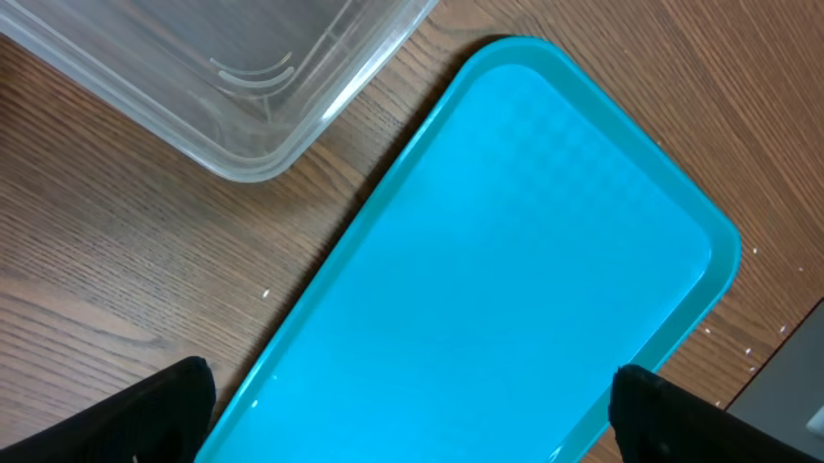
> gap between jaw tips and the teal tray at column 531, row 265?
23.8 cm
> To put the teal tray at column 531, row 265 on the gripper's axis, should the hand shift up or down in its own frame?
down
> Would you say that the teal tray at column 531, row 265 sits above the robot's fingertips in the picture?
yes
